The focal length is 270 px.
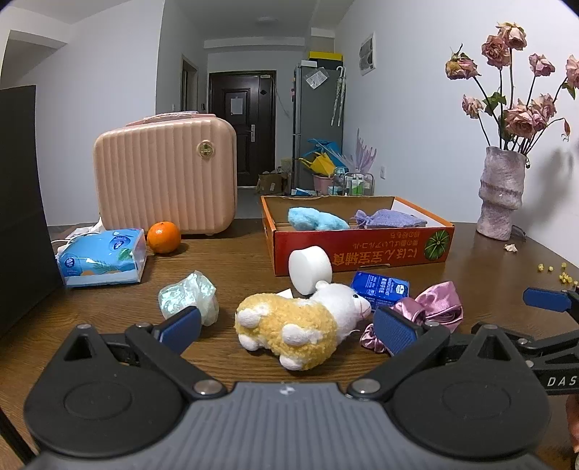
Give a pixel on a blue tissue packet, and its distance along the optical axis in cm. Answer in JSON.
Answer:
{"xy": [380, 287], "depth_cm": 31.9}

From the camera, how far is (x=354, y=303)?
9.94 inches

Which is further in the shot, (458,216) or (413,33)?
(413,33)

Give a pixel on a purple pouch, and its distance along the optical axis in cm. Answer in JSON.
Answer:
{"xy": [391, 218], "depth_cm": 42.4}

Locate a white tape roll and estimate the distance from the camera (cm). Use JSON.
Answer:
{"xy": [309, 269], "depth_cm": 32.2}

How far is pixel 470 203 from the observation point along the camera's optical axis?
3.082ft

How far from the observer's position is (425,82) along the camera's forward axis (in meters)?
1.137

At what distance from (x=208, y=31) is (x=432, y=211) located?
4.063 meters

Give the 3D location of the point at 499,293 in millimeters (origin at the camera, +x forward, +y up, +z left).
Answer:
(334, -83, -343)

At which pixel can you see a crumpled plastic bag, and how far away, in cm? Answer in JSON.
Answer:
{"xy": [188, 297], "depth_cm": 25.3}

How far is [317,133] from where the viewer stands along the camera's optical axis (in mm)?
2856

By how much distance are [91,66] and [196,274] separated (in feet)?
10.574

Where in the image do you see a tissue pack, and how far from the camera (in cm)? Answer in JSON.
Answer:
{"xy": [103, 258], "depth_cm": 32.3}

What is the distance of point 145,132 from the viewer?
42.6 cm

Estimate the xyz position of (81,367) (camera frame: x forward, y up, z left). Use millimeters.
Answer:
(54, -36, 58)

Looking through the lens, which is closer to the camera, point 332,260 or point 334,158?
point 332,260

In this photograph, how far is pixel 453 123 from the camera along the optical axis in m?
0.985

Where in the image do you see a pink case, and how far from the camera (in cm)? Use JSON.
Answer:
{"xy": [167, 177], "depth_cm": 46.5}

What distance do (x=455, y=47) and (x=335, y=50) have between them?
2.620 metres

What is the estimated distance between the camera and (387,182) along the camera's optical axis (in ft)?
5.887

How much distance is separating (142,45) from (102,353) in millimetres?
3063

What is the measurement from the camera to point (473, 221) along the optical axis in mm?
920

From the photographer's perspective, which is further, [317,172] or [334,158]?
[317,172]
